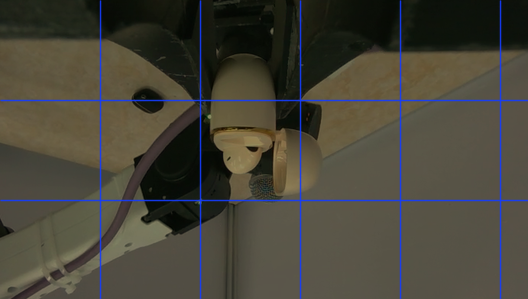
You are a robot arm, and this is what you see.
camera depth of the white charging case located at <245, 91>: 10.3 centimeters
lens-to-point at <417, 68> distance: 56.8 centimeters
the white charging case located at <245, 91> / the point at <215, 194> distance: 19.6 centimeters
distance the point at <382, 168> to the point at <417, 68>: 23.6 centimeters
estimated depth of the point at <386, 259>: 65.7 centimeters
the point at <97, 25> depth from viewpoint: 3.1 centimeters
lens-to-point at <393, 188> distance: 68.9 centimeters
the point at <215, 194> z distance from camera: 28.7 centimeters
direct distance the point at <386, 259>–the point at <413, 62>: 37.1 centimeters
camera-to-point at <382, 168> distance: 72.3 centimeters
